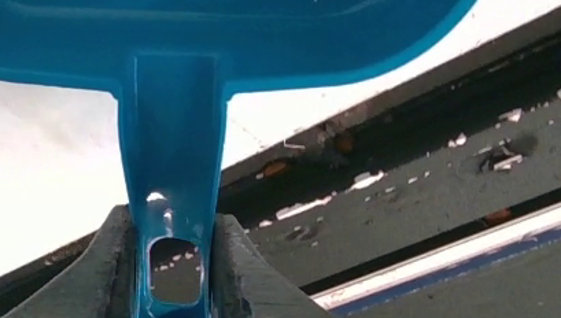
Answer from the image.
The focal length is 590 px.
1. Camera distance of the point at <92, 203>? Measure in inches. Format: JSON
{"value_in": 7.8}
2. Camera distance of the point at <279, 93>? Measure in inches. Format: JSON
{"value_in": 7.0}
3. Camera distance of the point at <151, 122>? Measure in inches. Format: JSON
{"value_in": 4.5}
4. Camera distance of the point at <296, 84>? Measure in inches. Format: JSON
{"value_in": 4.5}
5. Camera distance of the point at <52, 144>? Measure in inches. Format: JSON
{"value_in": 7.0}
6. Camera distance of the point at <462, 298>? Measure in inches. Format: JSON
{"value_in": 9.7}
